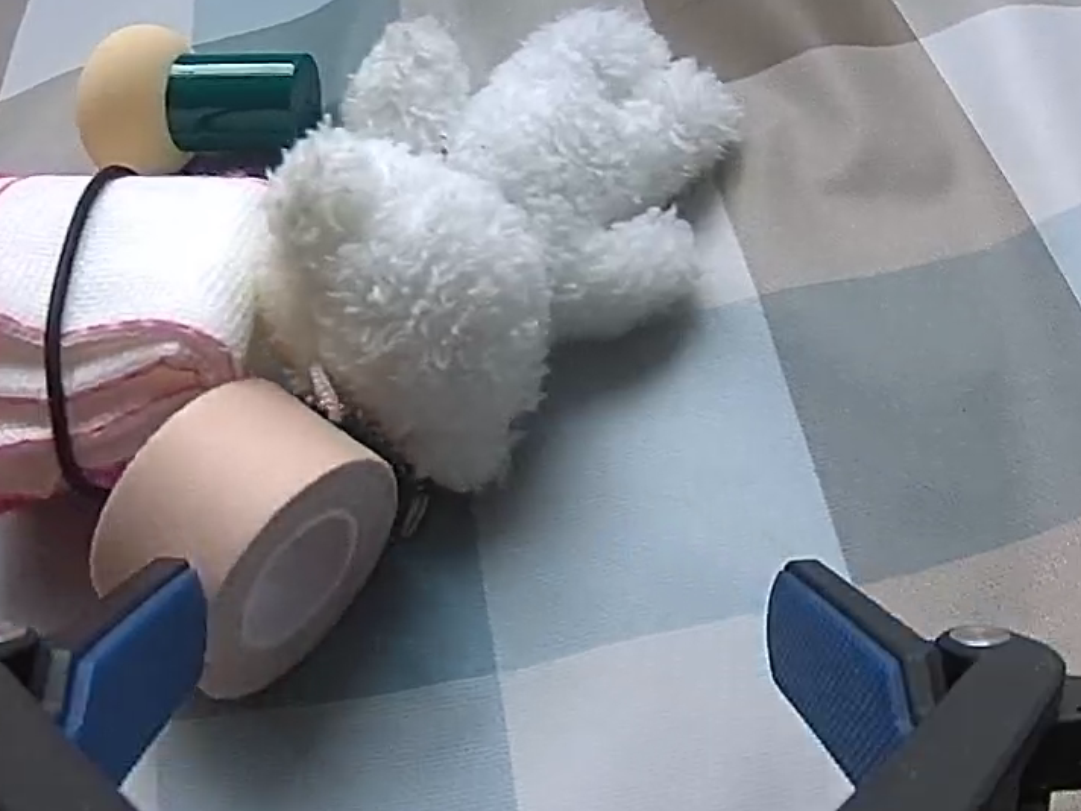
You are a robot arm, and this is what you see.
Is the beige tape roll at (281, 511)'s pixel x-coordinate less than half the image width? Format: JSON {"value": "yes"}
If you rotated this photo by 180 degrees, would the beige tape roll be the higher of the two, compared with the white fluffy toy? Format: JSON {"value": "yes"}
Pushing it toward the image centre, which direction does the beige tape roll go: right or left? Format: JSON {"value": "right"}
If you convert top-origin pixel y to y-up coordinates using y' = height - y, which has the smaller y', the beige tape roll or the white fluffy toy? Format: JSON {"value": "the beige tape roll"}
